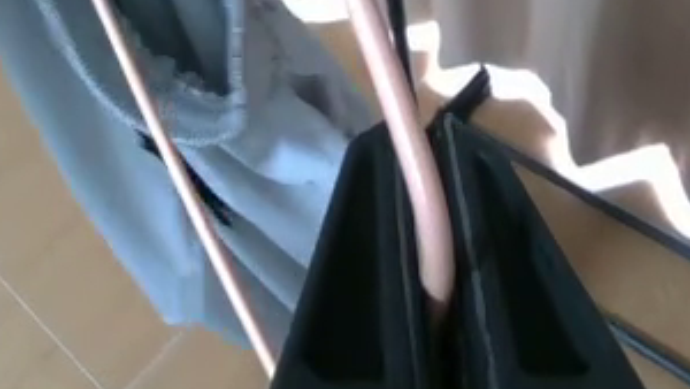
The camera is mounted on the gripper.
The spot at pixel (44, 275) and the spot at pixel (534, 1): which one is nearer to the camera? The spot at pixel (534, 1).
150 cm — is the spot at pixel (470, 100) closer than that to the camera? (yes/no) Yes.
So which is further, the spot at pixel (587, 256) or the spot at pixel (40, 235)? The spot at pixel (40, 235).
